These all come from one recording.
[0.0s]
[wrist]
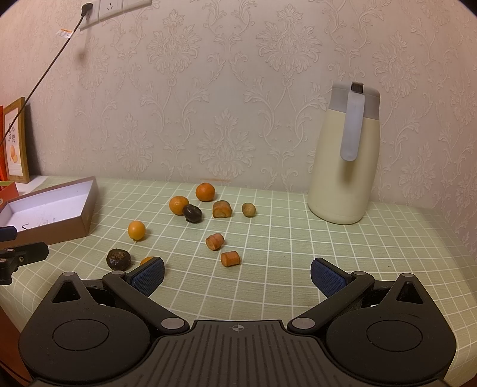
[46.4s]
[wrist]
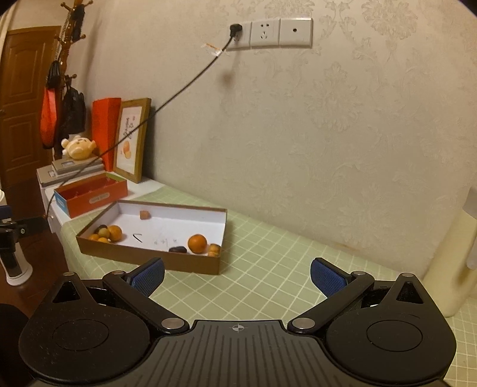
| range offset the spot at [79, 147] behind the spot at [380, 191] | 45 centimetres. |
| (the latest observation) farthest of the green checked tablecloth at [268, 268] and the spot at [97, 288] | The green checked tablecloth at [268, 268]. |
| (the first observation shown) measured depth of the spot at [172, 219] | 43 centimetres. |
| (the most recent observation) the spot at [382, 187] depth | 44 centimetres. |
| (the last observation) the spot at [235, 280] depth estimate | 41 centimetres. |
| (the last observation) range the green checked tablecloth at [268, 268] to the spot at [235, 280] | 8 centimetres. |
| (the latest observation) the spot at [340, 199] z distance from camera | 51 centimetres. |
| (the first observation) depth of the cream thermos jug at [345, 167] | 35 centimetres. |
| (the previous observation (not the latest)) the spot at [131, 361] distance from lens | 4 centimetres. |
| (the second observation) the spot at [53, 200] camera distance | 65 centimetres. |
